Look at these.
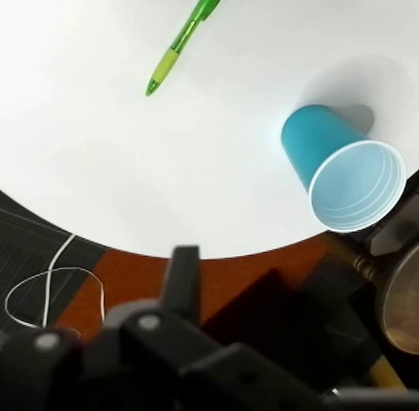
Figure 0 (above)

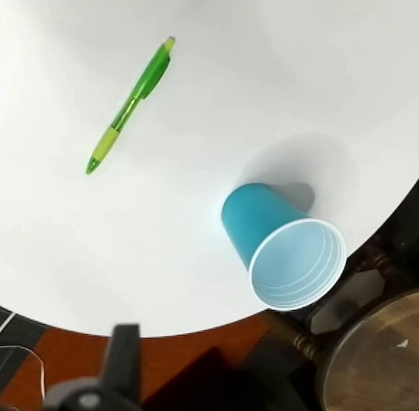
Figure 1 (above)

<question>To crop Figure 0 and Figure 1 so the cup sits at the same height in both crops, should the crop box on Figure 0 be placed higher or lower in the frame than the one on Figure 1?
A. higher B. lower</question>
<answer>A</answer>
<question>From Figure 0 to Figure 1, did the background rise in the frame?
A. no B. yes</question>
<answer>A</answer>
